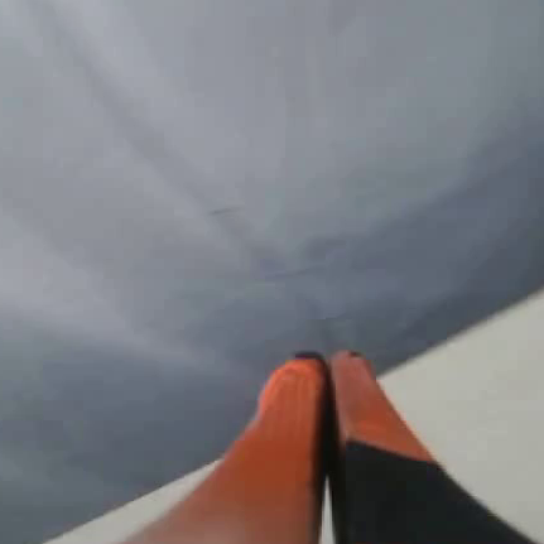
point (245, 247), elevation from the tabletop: 5.3 centimetres
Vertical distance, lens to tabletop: 37.0 centimetres
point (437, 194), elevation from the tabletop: 2.5 centimetres
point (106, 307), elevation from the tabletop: 5.2 centimetres
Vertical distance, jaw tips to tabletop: 27.0 centimetres
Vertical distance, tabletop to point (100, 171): 16.4 centimetres
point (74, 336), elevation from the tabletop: 3.6 centimetres
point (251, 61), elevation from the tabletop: 19.6 centimetres
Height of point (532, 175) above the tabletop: 0.0 centimetres
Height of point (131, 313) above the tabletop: 3.5 centimetres
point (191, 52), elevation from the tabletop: 21.8 centimetres
